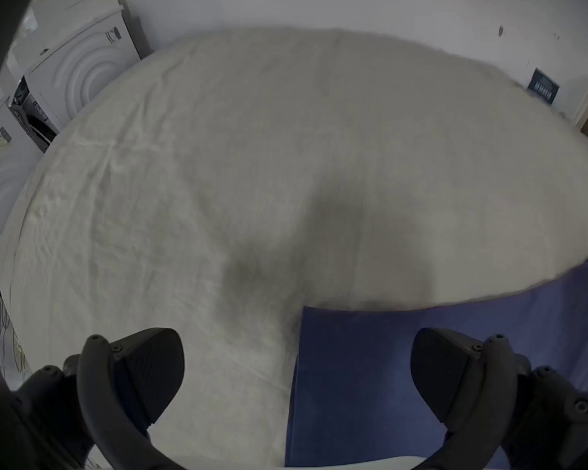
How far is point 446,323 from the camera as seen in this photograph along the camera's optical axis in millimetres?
117

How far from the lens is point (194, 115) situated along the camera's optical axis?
24.5 cm

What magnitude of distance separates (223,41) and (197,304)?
0.676 meters

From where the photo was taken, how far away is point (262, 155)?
198mm

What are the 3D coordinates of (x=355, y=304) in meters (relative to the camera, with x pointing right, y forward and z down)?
(0.041, 0.137, 0.047)

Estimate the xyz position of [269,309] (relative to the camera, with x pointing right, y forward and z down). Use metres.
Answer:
(-0.017, 0.142, 0.051)

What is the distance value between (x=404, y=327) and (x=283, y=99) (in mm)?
274

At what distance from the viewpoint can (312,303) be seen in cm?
14.1

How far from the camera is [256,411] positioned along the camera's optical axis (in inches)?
4.46

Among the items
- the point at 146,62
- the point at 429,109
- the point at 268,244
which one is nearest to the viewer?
the point at 268,244

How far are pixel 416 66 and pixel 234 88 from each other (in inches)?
13.40

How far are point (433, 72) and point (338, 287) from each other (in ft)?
1.405

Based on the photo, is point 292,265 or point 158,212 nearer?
point 292,265

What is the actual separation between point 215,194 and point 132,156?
172 mm

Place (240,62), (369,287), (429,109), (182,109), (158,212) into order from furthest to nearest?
(240,62) → (182,109) → (429,109) → (158,212) → (369,287)

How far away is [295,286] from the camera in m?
0.147

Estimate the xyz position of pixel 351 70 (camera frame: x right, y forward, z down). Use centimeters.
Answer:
(9.1, 26.7, -26.0)

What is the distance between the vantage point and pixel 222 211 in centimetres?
17.7

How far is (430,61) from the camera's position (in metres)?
0.296

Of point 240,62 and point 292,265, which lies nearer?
point 292,265

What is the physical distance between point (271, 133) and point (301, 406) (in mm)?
241

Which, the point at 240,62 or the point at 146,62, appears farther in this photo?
the point at 146,62

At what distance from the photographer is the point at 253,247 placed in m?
0.161
